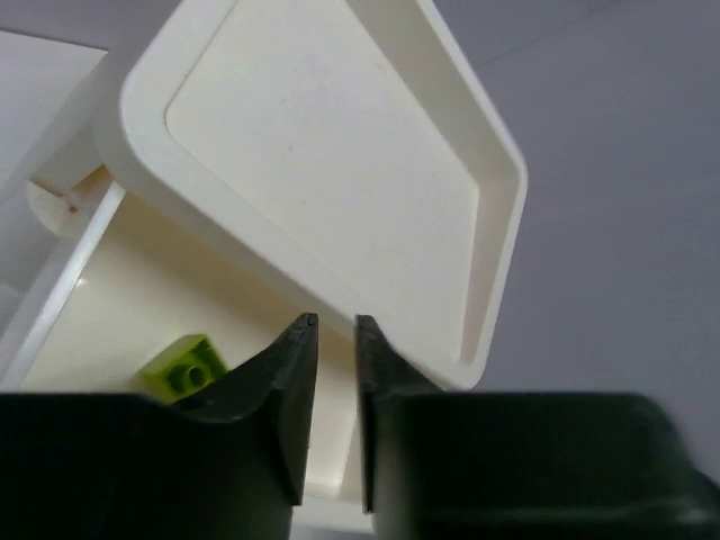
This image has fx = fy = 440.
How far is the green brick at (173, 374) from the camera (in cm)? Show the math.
Physical size ≈ 3.4 cm
Edge pixels: (152, 389), (212, 349)
Size in the image = sqrt((212 - 152)^2 + (389 - 349)^2) = 72 px
Distance = focal length * physical size / size in the image = 440 * 3.4 / 72 = 20.8 cm
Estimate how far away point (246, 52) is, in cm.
19.6
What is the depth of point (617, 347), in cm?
63.1
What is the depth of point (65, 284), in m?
0.15
